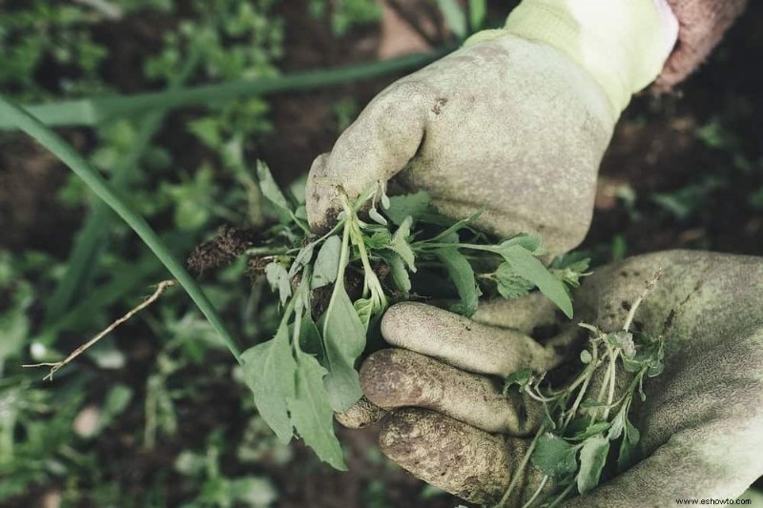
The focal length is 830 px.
[request] So how far away from us is point [538, 177] in this picture (m)? A rough figure will do.
[reply] 0.36 m
[request] Is it the clump of dirt @ [220, 249] or the green leaf @ [342, 350] that's closer to the camera?
[reply] the green leaf
[request] How far off is point [381, 158] from whoever took this picture (m)? A rough figure will do.
[reply] 0.33 m
[request] How far are the glove finger @ [446, 393] and the green leaf @ [342, 350] from each other (m)? A rough figure will do.
[reply] 0.04 m
[request] What's the depth to point [519, 141] (m)? A rough figure will do.
[reply] 0.36 m
[request] Quick check: how far is point [538, 177] from the clump of dirt @ [220, 249] (m)? A rough figure will do.
[reply] 0.14 m
[request] How far into the scene is the glove finger @ [446, 393], counting from the camera (m)? A rough figure will do.
[reply] 0.31 m
[request] What's the depth to point [400, 327] (m)? A rough figure will do.
[reply] 0.31 m
